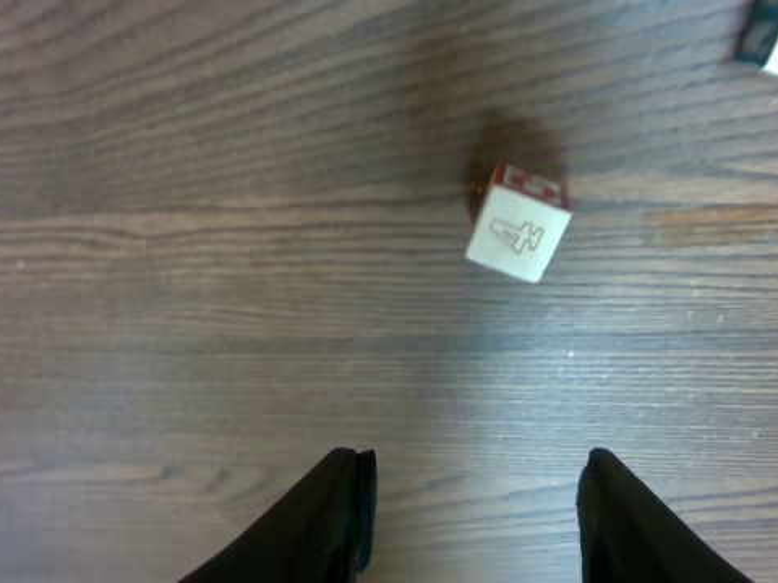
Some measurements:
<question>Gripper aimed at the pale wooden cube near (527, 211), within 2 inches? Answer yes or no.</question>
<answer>yes</answer>
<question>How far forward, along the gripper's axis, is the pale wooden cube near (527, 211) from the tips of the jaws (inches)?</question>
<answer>4.1 inches</answer>
